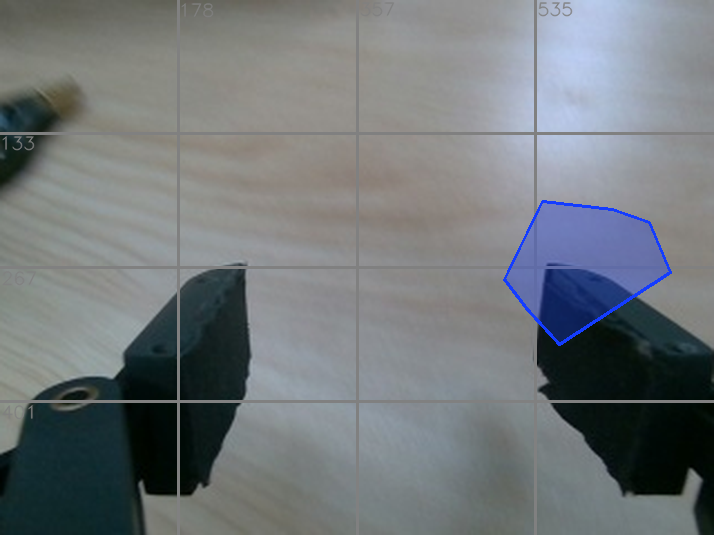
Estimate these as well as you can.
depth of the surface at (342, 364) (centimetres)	13
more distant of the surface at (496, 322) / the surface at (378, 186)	surface at (378, 186)
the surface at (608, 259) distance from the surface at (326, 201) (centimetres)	9
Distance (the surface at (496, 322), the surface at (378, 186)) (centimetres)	6
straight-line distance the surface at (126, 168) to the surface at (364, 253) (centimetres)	10
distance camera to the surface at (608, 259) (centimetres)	15
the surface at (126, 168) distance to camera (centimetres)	18
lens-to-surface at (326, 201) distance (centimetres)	16
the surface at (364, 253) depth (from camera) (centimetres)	15
